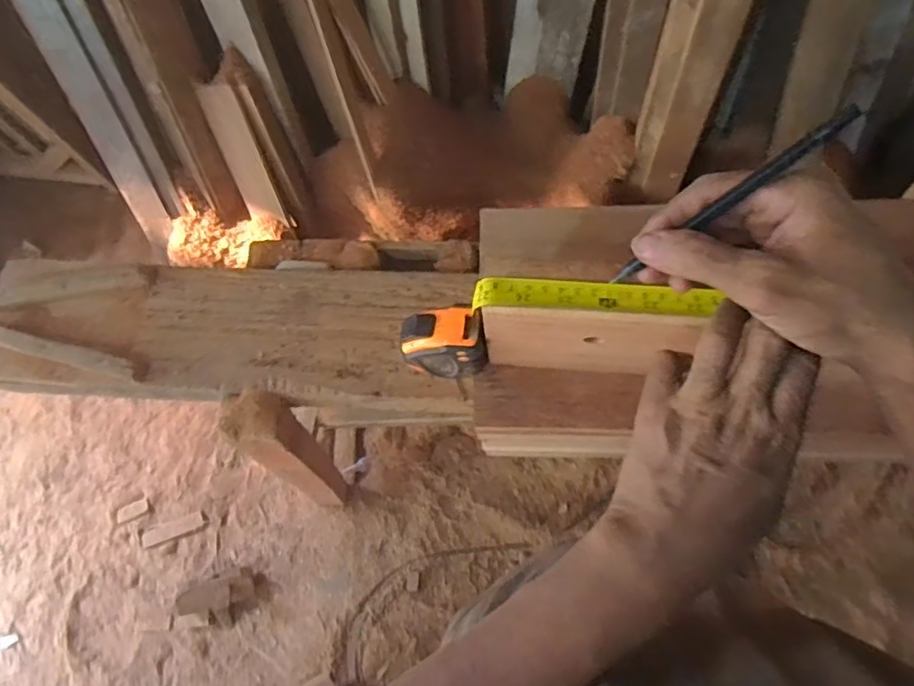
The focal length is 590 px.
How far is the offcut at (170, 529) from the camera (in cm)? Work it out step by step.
Opposite edges: (141, 541), (205, 518)
True size parallel to the image plane ≈ 15.7 cm
Size in the image = sqrt((205 - 141)^2 + (541 - 518)^2) = 68 px
Distance = focal length * true size / size in the image = 590 * 15.7 / 68 = 136.2 cm
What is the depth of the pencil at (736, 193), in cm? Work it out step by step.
Opposite edges: (616, 283), (859, 108)
True size parallel to the image plane ≈ 15.7 cm
Size in the image = sqrt((859 - 616)^2 + (283 - 108)^2) = 299 px
Distance = focal length * true size / size in the image = 590 * 15.7 / 299 = 31.0 cm
